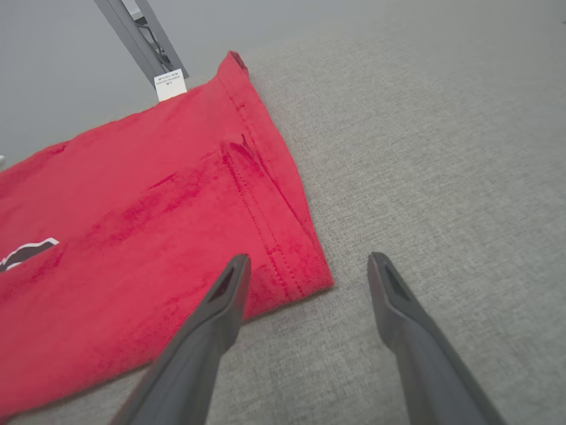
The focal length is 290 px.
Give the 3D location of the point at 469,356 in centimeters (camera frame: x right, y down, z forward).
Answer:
(5.7, 4.4, 8.1)

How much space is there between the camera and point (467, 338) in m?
0.08

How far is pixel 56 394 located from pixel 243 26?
59.7 cm

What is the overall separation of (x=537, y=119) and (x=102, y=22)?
612 millimetres

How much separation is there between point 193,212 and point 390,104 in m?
0.12

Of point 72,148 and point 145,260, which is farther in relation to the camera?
point 72,148

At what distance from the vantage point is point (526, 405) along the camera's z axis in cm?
7.0

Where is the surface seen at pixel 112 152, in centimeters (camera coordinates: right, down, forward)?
(-12.0, -4.2, 21.7)

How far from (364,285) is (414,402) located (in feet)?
0.15

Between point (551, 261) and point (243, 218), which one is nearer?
point (551, 261)

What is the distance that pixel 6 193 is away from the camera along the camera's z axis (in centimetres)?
22.8

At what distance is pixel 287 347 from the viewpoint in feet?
0.32

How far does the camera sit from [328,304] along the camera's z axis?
0.10m

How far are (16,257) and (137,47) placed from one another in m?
0.49

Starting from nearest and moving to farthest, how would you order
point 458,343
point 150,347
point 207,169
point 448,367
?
point 448,367, point 458,343, point 150,347, point 207,169

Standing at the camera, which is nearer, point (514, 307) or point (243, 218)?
point (514, 307)

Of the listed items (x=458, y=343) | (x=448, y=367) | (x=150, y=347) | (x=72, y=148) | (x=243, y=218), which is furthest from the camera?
(x=72, y=148)

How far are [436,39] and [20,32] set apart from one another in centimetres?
60.7

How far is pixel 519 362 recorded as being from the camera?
76 millimetres

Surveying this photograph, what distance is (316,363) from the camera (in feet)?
0.30

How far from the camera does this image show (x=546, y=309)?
0.08 metres

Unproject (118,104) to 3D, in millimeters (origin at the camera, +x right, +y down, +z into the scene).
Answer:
(-312, -204, 587)

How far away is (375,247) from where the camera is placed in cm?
11.3
